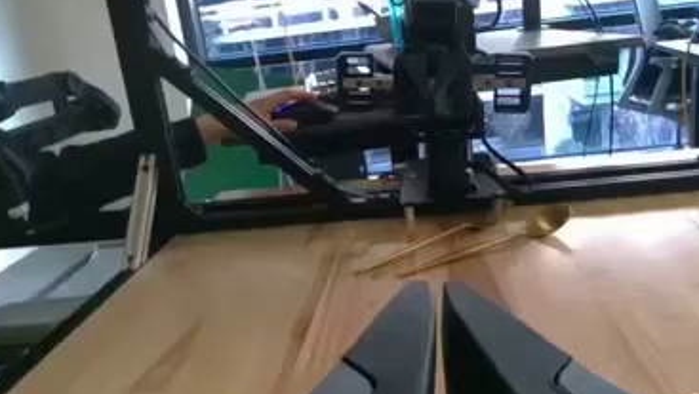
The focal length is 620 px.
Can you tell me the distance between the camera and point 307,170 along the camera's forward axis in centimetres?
79.4

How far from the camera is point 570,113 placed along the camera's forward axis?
3229mm

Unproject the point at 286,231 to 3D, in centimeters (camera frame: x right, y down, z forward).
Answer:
(-7.7, 4.2, 77.6)

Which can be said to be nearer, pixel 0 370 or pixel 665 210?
pixel 0 370

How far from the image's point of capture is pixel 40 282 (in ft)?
2.43

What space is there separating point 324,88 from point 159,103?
0.58 metres

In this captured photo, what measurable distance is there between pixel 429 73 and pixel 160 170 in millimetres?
398

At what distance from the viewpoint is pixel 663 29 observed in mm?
3145

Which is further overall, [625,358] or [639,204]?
[639,204]

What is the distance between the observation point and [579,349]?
1.450 feet

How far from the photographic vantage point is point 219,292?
627 mm

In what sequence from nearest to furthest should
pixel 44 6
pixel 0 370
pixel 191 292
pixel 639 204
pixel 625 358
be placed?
1. pixel 625 358
2. pixel 0 370
3. pixel 191 292
4. pixel 639 204
5. pixel 44 6

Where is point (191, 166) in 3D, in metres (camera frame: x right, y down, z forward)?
(-0.216, -0.042, 0.865)

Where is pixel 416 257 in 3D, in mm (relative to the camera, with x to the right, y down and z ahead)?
(70, 63, 644)

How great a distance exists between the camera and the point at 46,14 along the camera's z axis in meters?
2.97

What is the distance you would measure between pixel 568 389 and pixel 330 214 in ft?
2.38

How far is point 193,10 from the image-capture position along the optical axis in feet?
11.43

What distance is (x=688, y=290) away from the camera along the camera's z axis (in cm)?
50.0

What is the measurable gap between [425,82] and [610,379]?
1.002 ft

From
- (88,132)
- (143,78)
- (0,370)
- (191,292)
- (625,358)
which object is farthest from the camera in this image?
(88,132)

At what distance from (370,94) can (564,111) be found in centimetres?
230.9

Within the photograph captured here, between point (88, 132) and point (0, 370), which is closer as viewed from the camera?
point (0, 370)

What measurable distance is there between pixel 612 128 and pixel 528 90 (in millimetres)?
2904
